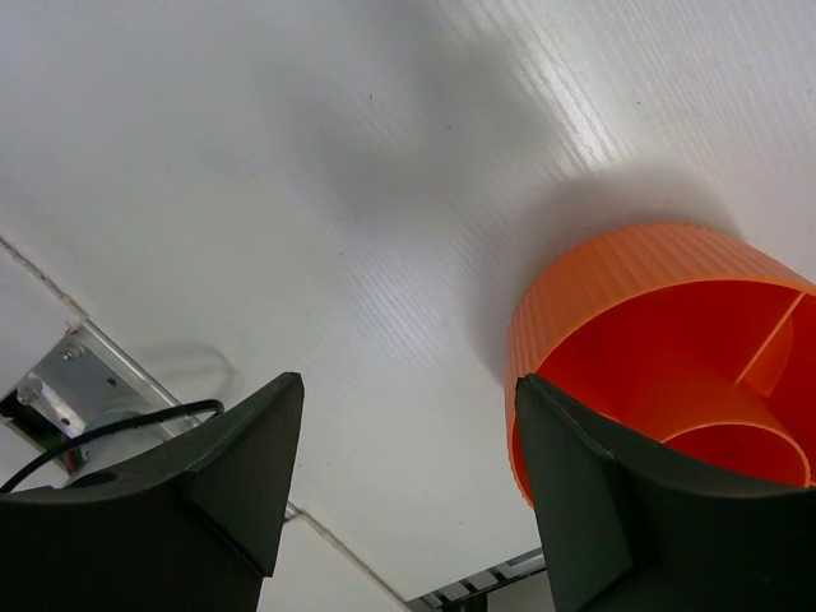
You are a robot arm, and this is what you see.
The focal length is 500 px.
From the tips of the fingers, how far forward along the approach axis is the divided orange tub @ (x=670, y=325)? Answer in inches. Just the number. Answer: 2.5
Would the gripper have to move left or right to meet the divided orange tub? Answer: right
